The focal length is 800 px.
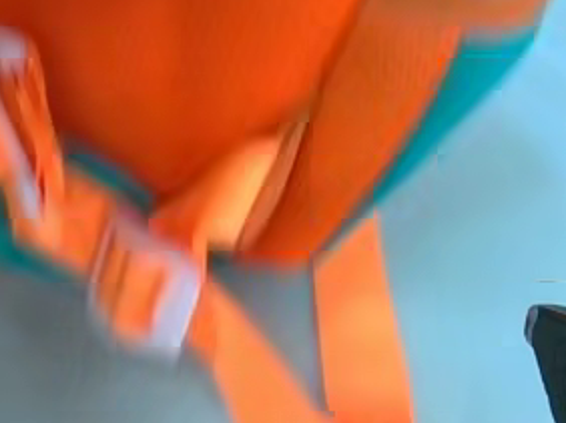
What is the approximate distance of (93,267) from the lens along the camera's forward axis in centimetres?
17.2

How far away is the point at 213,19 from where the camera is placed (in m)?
0.152

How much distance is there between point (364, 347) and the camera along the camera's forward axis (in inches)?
8.45

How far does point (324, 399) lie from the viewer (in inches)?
8.08

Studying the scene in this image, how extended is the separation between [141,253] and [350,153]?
0.165 feet

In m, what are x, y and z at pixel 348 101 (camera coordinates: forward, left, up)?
(0.167, -0.013, 0.023)

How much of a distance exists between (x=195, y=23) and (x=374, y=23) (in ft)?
0.110

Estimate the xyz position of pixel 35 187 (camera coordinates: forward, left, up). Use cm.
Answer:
(15.7, 5.0, 0.5)

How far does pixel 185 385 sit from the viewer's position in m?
0.199

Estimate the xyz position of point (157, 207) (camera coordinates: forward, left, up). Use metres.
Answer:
(0.184, 0.029, 0.001)

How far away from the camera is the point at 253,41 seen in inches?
6.11

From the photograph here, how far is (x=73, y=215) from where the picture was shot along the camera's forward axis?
6.62 inches

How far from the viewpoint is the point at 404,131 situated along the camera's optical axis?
17.2 centimetres

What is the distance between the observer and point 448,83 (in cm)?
16.3
